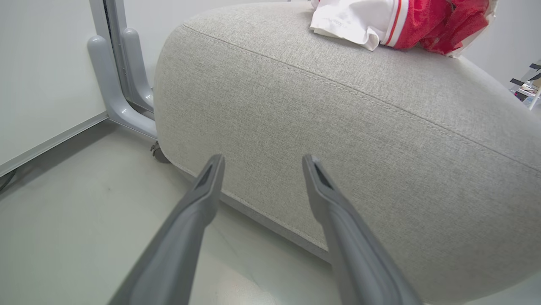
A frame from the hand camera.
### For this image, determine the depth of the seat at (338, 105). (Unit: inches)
Approximately 8.0 in.

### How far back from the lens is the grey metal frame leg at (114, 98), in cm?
Approximately 46.2 cm.

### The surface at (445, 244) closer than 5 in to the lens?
No.

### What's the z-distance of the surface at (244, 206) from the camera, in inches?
Approximately 13.5 in.

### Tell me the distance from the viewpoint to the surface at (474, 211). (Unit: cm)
Approximately 18.3 cm.

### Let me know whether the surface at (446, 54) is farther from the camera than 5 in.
Yes.

